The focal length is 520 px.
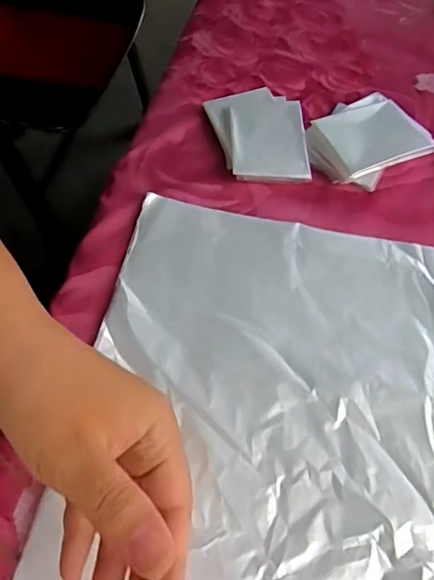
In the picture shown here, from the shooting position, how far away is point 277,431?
1.076ft

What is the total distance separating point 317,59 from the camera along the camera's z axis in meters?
0.497

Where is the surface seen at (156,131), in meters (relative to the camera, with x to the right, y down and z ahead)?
(-0.055, -0.147, 0.456)

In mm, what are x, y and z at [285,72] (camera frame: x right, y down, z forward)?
(68, -213, 486)

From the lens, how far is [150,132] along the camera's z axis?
1.499 ft

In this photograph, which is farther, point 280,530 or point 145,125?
point 145,125

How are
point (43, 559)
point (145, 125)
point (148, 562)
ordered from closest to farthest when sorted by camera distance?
point (148, 562) → point (43, 559) → point (145, 125)

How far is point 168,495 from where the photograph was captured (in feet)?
0.739

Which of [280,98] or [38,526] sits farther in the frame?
[280,98]

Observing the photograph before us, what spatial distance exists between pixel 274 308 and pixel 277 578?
0.494ft

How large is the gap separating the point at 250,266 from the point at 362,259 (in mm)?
81

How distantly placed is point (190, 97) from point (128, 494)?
382 millimetres

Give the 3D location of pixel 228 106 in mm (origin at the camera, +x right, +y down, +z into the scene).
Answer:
(11, -168, 452)

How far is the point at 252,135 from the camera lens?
42.7 centimetres

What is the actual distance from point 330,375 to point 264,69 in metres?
0.308

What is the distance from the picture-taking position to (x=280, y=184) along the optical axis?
1.380 ft

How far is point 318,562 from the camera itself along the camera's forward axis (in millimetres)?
298

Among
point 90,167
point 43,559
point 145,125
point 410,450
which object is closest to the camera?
point 43,559

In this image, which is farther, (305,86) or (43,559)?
(305,86)

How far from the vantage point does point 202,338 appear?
1.161 ft

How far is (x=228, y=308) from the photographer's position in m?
0.367

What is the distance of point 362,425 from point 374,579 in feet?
0.241

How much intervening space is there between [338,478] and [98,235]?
0.227 metres
